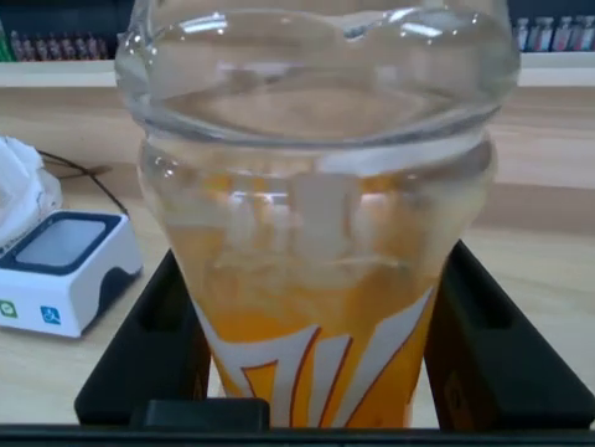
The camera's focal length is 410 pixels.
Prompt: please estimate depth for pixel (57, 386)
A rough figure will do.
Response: 0.32 m

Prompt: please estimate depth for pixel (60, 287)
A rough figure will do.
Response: 0.33 m

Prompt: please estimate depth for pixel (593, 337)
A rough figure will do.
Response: 0.35 m

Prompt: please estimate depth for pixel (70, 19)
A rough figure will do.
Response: 2.11 m

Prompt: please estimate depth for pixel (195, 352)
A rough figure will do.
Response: 0.08 m

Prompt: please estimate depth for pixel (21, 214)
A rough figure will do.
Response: 0.48 m

